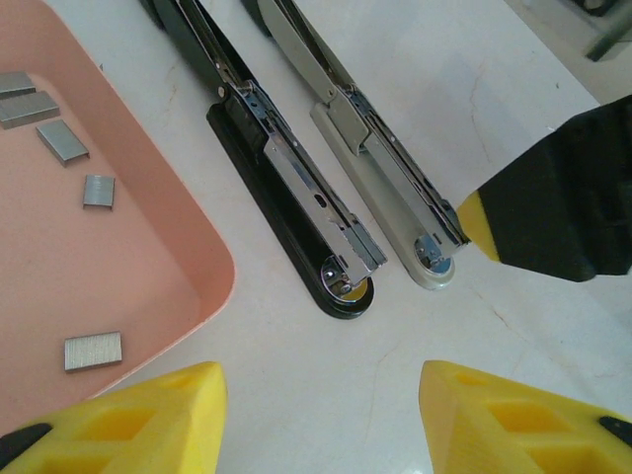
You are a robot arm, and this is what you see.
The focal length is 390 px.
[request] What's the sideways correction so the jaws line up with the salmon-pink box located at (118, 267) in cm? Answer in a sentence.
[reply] Centering the tool tip on the salmon-pink box located at (118, 267) calls for a sideways translation of 9.2 cm left.
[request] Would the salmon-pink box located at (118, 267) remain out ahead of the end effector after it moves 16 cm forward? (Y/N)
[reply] N.
